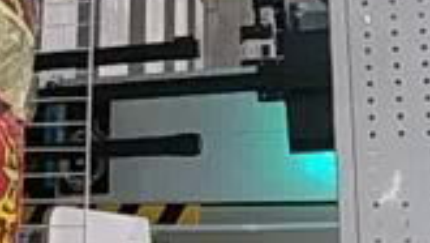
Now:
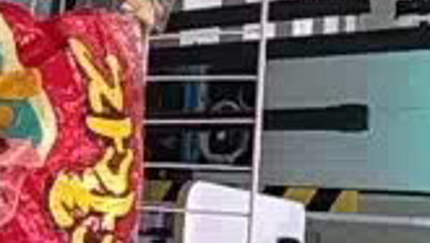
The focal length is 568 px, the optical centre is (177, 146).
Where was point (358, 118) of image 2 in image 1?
[192, 145]
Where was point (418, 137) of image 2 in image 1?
[245, 156]
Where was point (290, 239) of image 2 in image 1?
out of view
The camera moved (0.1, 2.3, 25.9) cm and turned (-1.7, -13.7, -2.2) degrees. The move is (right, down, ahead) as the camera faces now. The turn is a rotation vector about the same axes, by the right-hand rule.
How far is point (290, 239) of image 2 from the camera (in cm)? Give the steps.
Match in image 1: out of view, so can't triangulate
Depth by eye ≈ 107.2 cm
